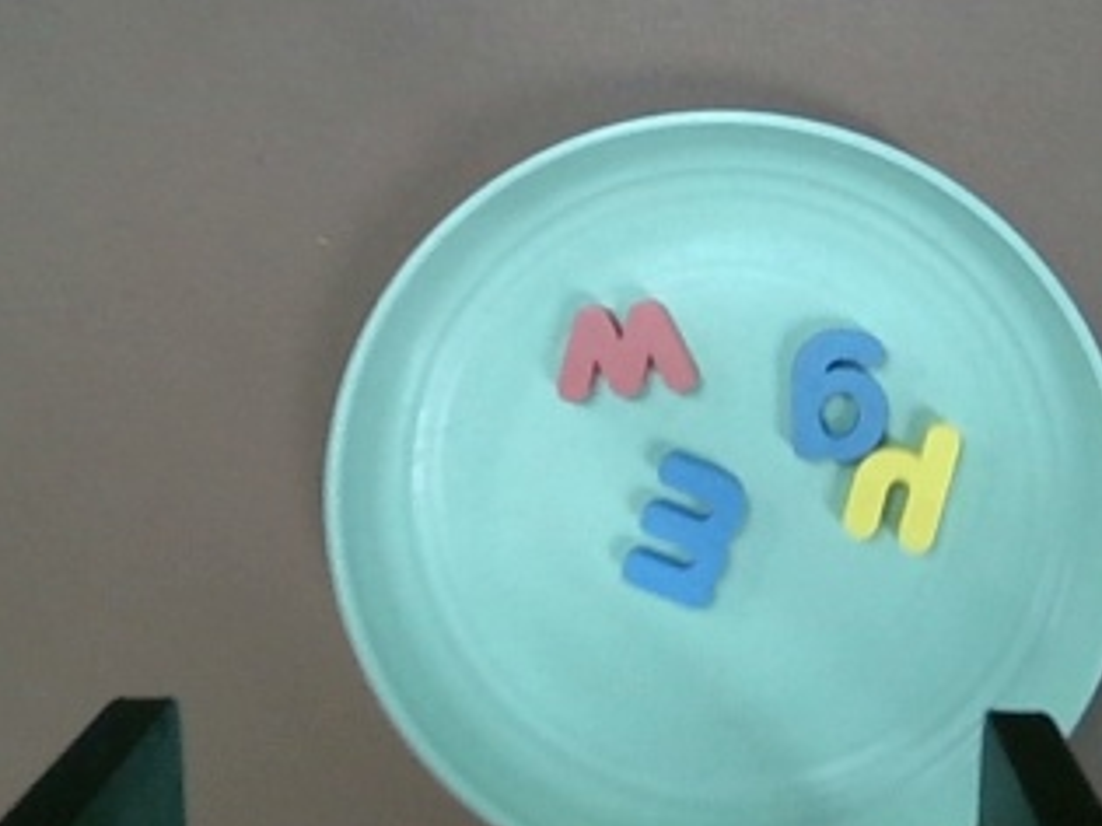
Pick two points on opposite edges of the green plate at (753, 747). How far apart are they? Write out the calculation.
True size ≈ 19.7 cm
Opposite edges: (448, 784), (1005, 228)
Size in pixels = √((1005 − 448)² + (784 − 228)²) = 787 px
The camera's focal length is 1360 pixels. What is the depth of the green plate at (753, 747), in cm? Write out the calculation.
Depth = focal length × true size / size in pixels = 1360 × 19.7 / 787 = 34.0 cm
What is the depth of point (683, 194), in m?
0.345
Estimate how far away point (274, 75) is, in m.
0.363
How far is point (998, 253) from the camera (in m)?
0.326
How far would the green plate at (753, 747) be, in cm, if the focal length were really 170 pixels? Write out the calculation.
Depth = focal length × true size / size in pixels = 170 × 19.7 / 787 = 4.3 cm
